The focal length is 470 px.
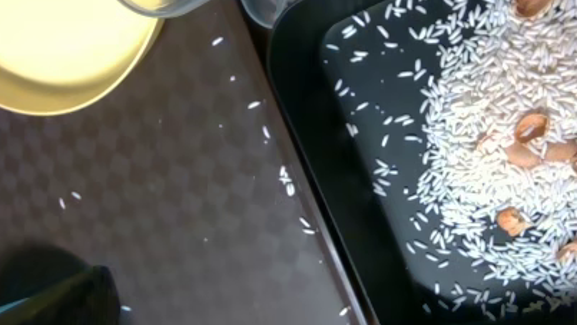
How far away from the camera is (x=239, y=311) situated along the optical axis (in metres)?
0.280

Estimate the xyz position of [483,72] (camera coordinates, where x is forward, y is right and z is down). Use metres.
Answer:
(0.193, 0.085, -0.039)

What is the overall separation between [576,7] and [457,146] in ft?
0.249

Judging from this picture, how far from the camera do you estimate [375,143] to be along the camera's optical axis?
22.3cm

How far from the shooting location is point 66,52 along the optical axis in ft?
0.892

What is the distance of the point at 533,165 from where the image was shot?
194mm

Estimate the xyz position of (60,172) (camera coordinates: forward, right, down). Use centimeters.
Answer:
(30.1, -13.8, 0.6)

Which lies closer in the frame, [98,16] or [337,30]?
[337,30]

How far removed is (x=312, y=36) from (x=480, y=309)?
157mm

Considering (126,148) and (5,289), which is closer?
(126,148)

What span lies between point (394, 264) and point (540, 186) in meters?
0.079

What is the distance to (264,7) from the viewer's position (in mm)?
219

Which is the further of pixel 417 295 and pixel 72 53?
pixel 72 53

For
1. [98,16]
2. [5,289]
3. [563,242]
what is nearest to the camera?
[563,242]

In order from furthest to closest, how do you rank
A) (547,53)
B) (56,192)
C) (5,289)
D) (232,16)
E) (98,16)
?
(5,289) → (56,192) → (98,16) → (232,16) → (547,53)

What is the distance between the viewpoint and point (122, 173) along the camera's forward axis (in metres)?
0.283

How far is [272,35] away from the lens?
0.618ft

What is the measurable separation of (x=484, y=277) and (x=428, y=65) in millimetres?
107

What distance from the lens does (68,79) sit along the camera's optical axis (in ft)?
0.908

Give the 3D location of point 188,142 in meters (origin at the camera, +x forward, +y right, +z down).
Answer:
(0.261, -0.054, -0.011)

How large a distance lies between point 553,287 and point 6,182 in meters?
0.328

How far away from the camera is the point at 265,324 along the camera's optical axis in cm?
27.6
